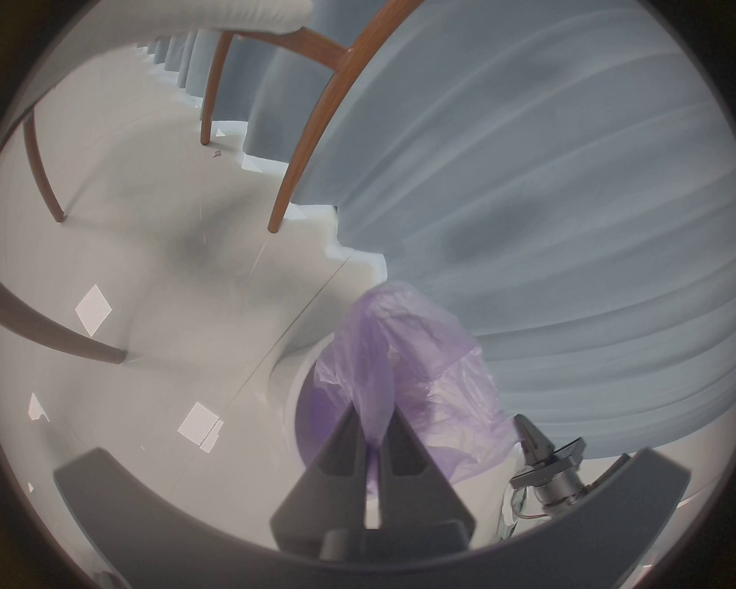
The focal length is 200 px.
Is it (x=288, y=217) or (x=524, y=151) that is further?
(x=288, y=217)

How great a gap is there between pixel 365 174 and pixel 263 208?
0.262m

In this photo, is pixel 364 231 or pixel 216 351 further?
pixel 364 231

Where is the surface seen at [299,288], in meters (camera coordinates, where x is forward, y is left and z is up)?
(0.447, 0.160, 0.015)

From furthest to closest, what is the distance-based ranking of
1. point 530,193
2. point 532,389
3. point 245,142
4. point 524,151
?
point 532,389, point 245,142, point 530,193, point 524,151

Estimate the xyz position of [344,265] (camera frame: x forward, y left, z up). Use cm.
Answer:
(54.1, 6.5, 8.1)

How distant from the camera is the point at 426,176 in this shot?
293mm

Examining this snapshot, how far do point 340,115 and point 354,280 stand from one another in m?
0.389

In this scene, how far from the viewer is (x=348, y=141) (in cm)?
31.3

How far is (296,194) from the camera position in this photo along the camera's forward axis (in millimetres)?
428

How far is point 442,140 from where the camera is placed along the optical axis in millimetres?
257

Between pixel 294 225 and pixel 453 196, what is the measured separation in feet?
1.238

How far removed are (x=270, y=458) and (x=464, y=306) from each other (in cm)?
58.2

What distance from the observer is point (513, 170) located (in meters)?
0.260

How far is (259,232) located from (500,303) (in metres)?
0.604

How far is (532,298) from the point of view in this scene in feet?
1.227

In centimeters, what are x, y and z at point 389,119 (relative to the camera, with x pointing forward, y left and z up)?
(27.8, -3.7, 30.8)

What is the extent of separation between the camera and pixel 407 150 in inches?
12.61

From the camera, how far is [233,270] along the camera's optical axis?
1.196ft

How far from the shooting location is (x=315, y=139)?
0.232m

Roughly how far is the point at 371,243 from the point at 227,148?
49.3 cm

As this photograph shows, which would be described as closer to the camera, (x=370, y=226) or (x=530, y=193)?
(x=530, y=193)

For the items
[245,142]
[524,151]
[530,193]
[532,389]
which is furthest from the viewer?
[532,389]
